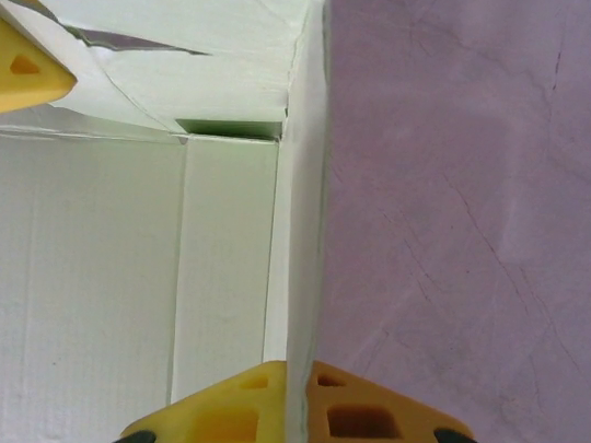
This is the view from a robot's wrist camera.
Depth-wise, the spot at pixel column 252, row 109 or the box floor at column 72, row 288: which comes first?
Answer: The spot at pixel column 252, row 109, by the look of it.
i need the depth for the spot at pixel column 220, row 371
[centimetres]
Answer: 18.3 cm from the camera.
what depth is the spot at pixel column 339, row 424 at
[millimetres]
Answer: Roughly 72 mm.
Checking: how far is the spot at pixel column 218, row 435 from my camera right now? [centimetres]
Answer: About 7.2 cm.
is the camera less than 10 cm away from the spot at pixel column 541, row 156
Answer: No
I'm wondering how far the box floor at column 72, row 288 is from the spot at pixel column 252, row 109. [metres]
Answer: Roughly 0.107 m.
